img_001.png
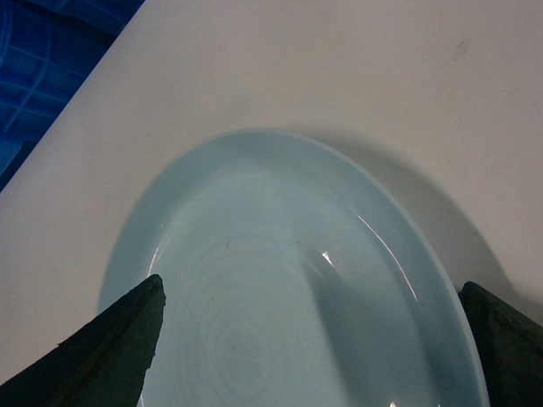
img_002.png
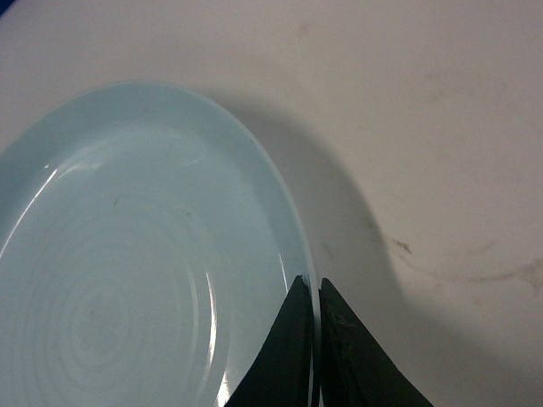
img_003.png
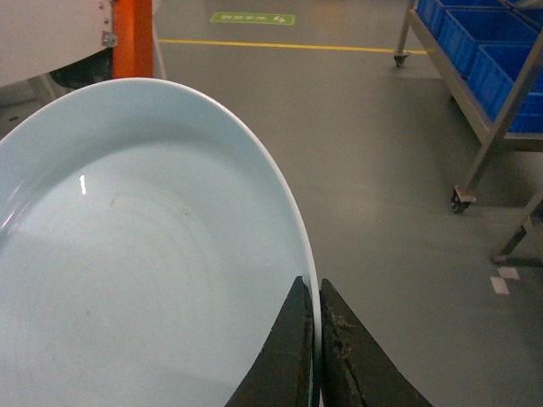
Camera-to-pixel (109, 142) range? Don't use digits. Fifteen centimetres
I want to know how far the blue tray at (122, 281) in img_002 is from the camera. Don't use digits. Thirteen centimetres
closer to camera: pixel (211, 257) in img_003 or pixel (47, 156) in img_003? Pixel (211, 257) in img_003
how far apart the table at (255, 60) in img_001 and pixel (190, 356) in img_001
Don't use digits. Fifteen centimetres
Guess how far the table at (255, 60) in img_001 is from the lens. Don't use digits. Eighteen centimetres
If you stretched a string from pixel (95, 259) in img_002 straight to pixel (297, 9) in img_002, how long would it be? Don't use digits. Fourteen centimetres
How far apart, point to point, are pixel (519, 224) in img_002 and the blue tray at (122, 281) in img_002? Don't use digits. Thirteen centimetres
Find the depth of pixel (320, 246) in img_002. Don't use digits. Twelve centimetres
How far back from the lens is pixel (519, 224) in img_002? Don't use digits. Ten centimetres
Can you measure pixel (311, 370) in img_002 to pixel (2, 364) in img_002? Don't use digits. Thirteen centimetres
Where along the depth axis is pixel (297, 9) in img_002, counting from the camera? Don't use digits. Sixteen centimetres
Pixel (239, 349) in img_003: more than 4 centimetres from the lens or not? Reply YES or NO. YES
